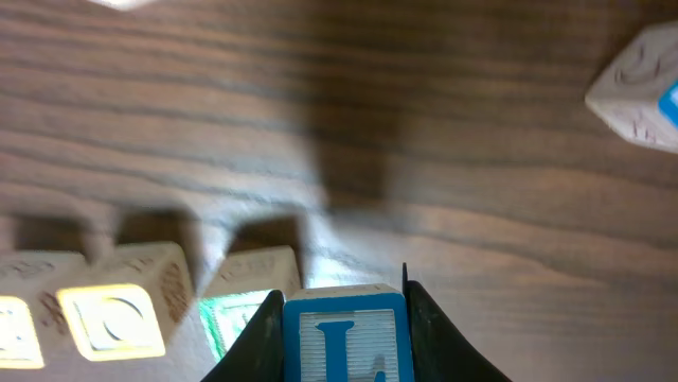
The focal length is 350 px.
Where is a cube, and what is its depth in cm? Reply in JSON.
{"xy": [36, 272], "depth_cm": 12.9}
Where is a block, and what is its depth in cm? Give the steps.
Pixel: (344, 323)
Opposite edges: (284, 333), (408, 333)
Size in pixels = 408 - 284 = 124 px
True size ≈ 3.0 cm
Depth = focal length · true size / size in pixels = 350 · 3.0 / 124 = 8.5 cm
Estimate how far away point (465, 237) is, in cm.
14.2
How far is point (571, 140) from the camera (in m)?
0.130
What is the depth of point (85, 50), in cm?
11.8
